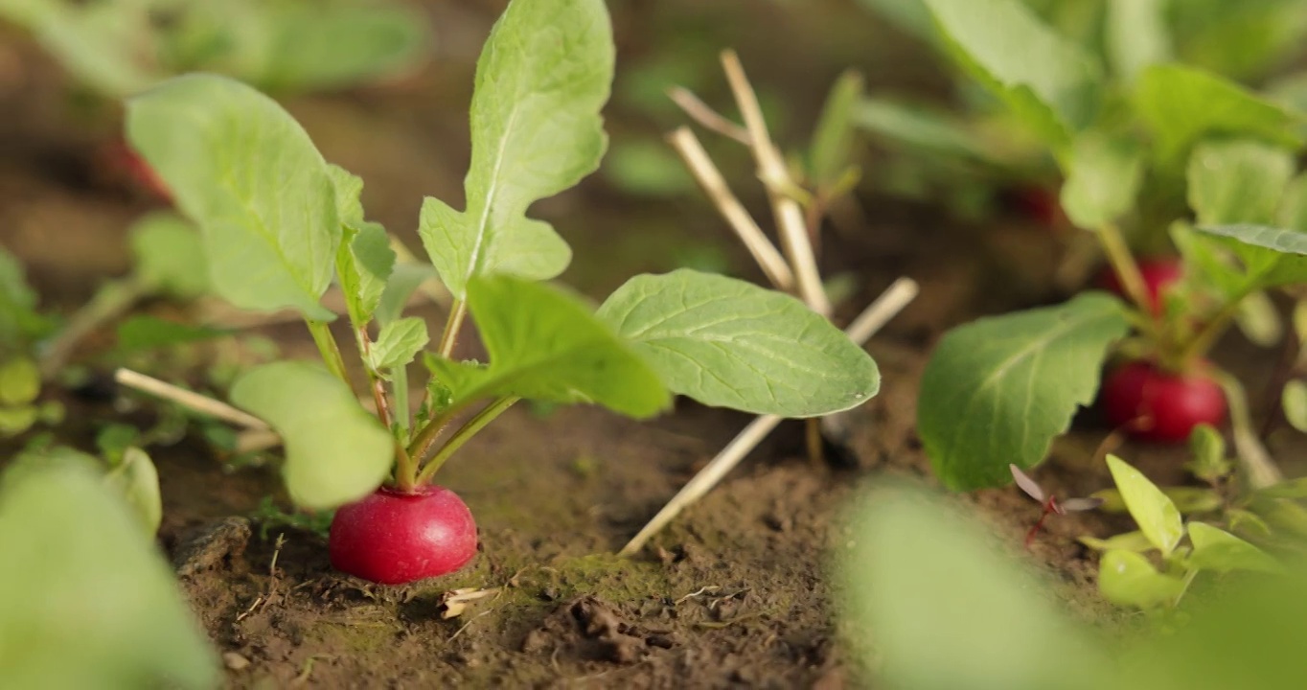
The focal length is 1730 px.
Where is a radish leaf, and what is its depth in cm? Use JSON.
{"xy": [740, 345], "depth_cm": 30.2}
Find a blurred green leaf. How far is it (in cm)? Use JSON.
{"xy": [244, 190], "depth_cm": 28.0}
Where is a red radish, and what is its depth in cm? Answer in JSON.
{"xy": [402, 536], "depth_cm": 29.9}
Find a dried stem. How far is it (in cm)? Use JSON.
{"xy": [768, 423], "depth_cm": 36.4}
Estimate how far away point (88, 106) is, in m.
0.50
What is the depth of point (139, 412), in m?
0.37
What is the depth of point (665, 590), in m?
0.31
